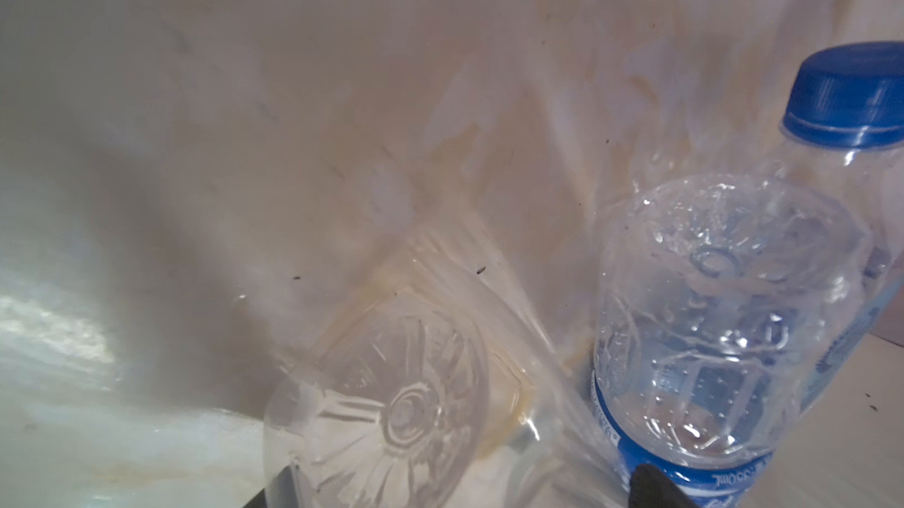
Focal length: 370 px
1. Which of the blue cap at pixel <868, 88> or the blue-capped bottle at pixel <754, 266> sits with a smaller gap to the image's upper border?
the blue cap
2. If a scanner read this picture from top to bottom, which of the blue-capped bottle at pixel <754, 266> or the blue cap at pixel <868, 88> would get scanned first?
the blue cap
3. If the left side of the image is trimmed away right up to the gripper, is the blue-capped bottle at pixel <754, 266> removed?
no
